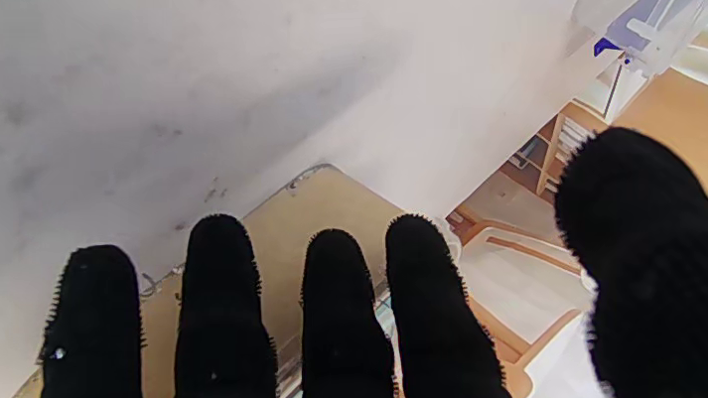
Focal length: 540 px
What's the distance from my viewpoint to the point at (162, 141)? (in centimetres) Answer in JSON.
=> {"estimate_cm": 14.5}
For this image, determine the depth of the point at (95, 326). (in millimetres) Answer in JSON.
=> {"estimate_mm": 96}
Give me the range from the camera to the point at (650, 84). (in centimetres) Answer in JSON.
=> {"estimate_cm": 64.6}
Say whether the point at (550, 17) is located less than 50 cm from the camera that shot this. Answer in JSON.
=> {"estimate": true}
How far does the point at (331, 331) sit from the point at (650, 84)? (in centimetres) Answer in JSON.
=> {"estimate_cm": 67.3}
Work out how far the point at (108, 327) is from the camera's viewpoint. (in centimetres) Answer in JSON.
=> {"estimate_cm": 9.7}
